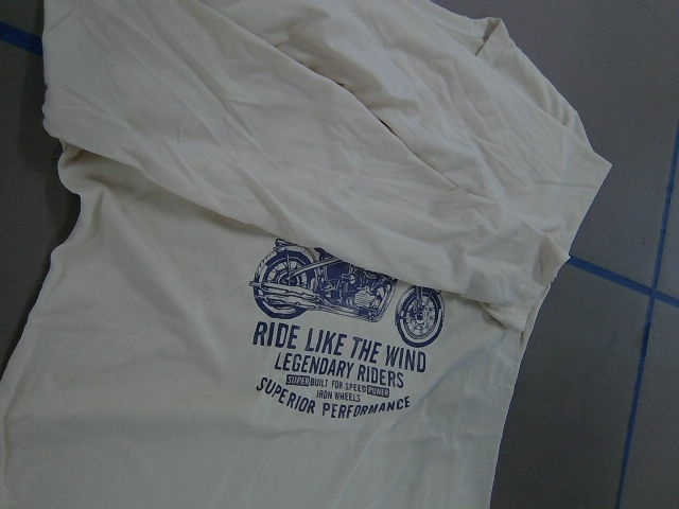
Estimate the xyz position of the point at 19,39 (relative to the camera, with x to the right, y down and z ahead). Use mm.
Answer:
(-180, -123, 276)

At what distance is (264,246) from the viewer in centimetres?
34.5

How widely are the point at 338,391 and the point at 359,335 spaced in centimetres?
4.5

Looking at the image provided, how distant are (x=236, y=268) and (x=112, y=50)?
153 millimetres

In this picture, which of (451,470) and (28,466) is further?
(451,470)

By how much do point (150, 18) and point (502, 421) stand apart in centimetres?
43.3

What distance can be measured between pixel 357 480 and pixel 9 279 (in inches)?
10.94

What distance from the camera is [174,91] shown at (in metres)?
0.312

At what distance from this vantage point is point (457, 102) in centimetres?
42.9

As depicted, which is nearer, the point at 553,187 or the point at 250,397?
the point at 250,397

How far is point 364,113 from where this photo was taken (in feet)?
1.235

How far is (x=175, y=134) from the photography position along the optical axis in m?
0.311

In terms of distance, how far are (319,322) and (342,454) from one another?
0.104 meters

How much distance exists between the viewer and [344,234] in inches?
14.52

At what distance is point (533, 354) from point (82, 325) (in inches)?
15.52

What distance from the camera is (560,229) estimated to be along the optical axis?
0.485m

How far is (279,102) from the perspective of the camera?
1.130ft

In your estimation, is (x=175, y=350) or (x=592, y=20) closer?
(x=175, y=350)

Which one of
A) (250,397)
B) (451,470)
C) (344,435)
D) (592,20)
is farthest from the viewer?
(592,20)

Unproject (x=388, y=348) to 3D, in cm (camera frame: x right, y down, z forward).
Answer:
(3.9, 7.4, 39.9)

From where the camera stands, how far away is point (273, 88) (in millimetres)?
343

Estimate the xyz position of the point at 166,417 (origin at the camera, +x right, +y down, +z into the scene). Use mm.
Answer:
(-110, 102, 313)

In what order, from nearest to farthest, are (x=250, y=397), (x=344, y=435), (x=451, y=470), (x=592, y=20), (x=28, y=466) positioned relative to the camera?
1. (x=28, y=466)
2. (x=250, y=397)
3. (x=344, y=435)
4. (x=451, y=470)
5. (x=592, y=20)
